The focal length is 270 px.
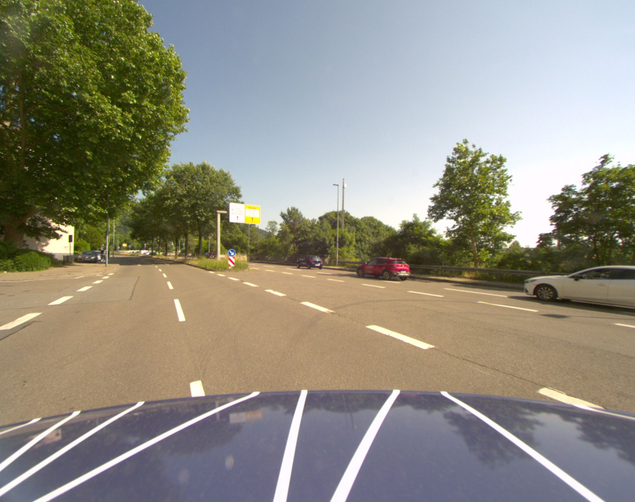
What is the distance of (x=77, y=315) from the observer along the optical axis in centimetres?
679

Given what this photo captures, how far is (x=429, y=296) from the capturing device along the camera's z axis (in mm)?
11465

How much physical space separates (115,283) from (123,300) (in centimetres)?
616

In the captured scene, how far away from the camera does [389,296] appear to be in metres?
10.8

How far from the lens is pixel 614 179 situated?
1494cm

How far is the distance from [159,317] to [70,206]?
16.4 meters

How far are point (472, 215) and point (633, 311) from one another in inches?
470

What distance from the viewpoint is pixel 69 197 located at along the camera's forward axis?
16.6 metres

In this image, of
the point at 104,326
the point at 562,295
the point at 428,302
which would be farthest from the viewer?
the point at 562,295

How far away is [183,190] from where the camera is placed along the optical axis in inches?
1209

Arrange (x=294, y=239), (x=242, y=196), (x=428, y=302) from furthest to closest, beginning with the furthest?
(x=294, y=239) > (x=242, y=196) > (x=428, y=302)

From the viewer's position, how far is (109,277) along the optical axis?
16646 millimetres

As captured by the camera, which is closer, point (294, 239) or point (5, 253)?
point (5, 253)

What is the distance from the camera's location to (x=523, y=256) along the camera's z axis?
58.5ft

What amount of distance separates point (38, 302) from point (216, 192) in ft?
82.0

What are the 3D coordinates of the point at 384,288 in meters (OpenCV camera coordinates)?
(3.31, 1.89, 13.88)

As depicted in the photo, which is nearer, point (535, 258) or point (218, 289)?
point (218, 289)

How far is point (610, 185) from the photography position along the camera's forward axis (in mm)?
15111

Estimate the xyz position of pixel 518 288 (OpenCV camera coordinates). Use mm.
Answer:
(10750, 2017, 15176)

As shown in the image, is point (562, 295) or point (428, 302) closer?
point (428, 302)

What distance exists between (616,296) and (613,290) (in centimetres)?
21

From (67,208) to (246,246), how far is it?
49.2 m

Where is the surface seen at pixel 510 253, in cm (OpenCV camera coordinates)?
(1272, 16, 1876)
